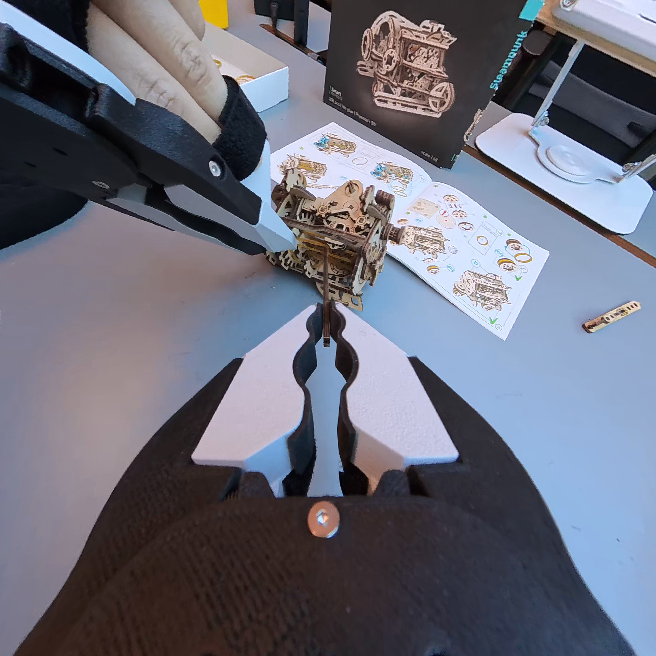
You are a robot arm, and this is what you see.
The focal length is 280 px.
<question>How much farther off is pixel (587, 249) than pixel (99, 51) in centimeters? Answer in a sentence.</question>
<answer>My estimate is 21.7 cm.</answer>
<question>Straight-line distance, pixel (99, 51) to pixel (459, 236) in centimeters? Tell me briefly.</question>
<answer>About 28.6 cm.</answer>
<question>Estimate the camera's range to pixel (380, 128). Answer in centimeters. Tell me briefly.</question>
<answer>35.4 cm or so.</answer>
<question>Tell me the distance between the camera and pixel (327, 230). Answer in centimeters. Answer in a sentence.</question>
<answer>Pixel (327, 230) sits about 18.9 cm away.</answer>
